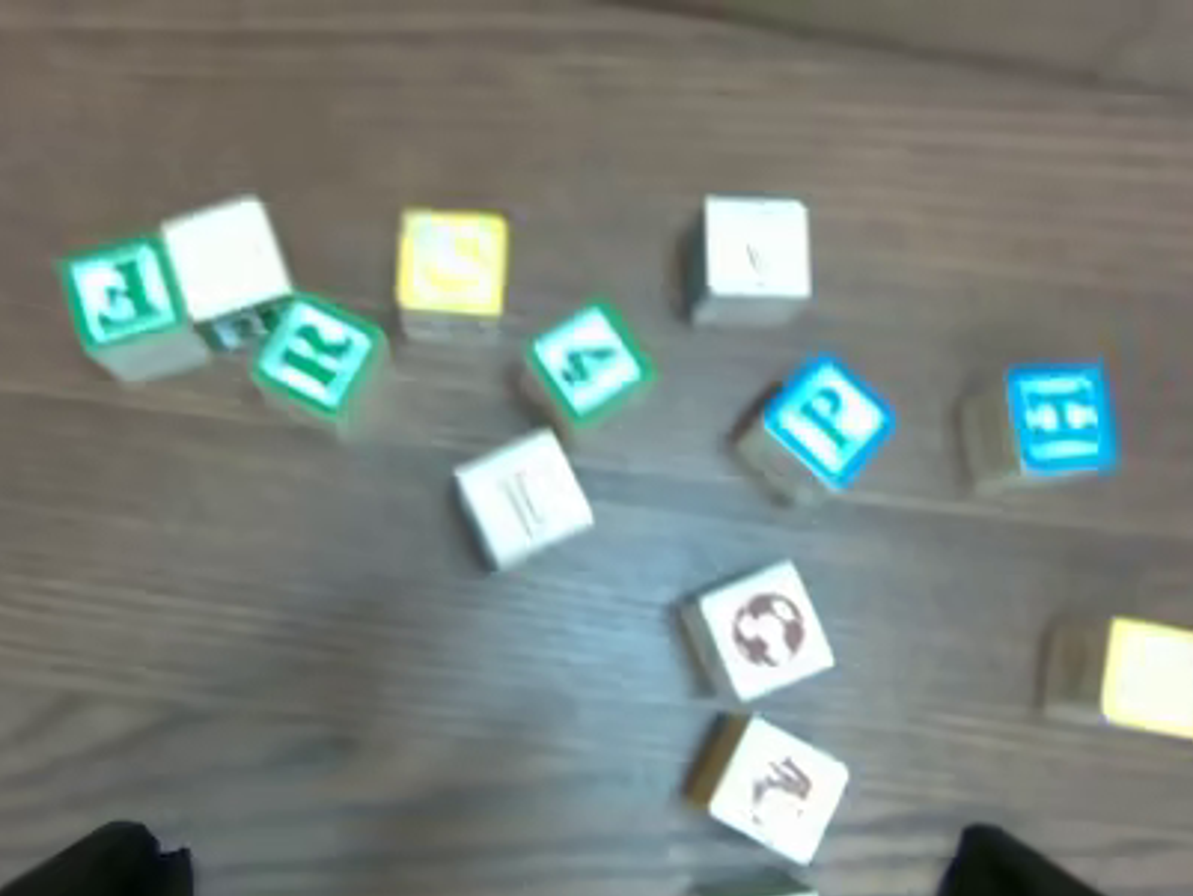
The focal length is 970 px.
**In this picture, how far from the camera is the yellow cube seen at (x=453, y=266)?**
Relative to the camera, the yellow cube seen at (x=453, y=266) sits at a depth of 27.9 cm.

**What is the direct line distance between the yellow cube seen at (x=453, y=266) and the green-faced cube seen at (x=123, y=293)?**
The estimated distance from the green-faced cube seen at (x=123, y=293) to the yellow cube seen at (x=453, y=266) is 9.4 cm.

**In this picture, how far from the camera is the white cube seen at (x=221, y=254)?**
The camera is separated from the white cube seen at (x=221, y=254) by 27.5 cm.

**How wide is the yellow cube seen at (x=453, y=266), so I know how far to open the claw?**
The yellow cube seen at (x=453, y=266) measures 3.1 cm across.

**What's the z-distance of the green-faced cube seen at (x=123, y=293) from the camera?**
Looking through the camera, the green-faced cube seen at (x=123, y=293) is about 27.3 cm away.

